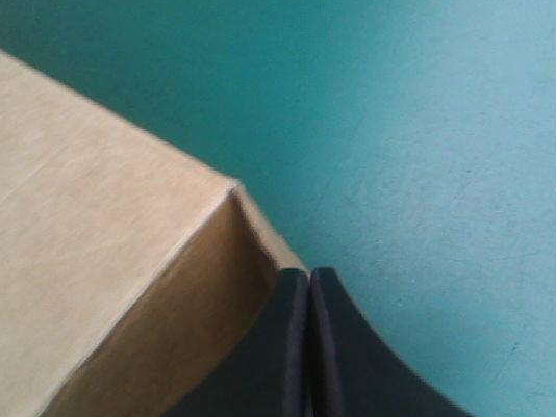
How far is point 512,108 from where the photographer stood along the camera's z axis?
31.9 cm

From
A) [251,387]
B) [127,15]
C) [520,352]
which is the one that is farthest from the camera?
[127,15]

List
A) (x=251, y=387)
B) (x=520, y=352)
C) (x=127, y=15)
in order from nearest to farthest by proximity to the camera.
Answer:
(x=251, y=387) < (x=520, y=352) < (x=127, y=15)

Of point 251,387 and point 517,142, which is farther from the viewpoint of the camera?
point 517,142

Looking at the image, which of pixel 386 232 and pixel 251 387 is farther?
pixel 386 232

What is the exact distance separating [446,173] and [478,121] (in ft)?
0.131

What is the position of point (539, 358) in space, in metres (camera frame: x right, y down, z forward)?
(0.147, 0.084, 0.292)

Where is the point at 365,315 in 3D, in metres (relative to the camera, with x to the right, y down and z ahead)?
(0.054, 0.066, 0.321)

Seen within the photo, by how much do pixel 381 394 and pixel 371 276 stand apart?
0.256 metres

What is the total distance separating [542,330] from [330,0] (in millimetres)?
258

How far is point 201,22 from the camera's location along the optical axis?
15.41 inches

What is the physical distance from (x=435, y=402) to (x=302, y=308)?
3.5 cm

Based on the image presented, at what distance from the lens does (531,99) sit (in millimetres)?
317

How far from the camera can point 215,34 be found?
386 millimetres

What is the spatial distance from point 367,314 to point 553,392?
0.355ft

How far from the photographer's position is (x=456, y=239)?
12.37 inches

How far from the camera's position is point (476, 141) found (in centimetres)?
32.1

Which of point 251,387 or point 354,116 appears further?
point 354,116

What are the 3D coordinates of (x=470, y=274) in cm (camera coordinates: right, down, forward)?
(11.5, 3.9, 30.9)

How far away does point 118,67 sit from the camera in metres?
0.404

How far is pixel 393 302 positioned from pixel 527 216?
0.095 metres

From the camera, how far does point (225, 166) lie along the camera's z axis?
363 millimetres

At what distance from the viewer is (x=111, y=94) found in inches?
15.74
